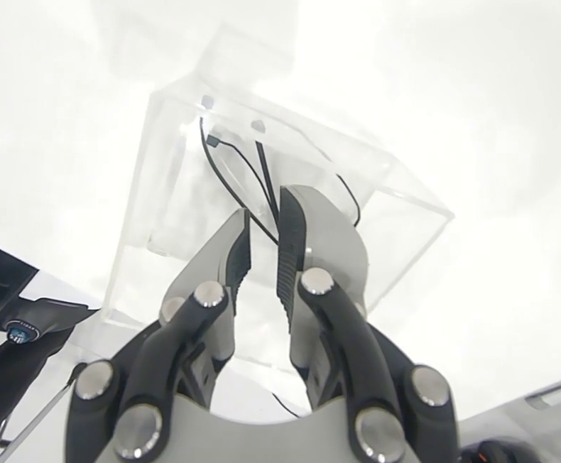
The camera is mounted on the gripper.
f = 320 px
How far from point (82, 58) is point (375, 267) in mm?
Approx. 156mm
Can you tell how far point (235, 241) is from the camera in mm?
Approx. 105mm
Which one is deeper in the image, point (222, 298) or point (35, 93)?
Point (35, 93)
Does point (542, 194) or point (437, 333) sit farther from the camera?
Point (437, 333)
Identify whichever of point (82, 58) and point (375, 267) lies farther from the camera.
Point (375, 267)
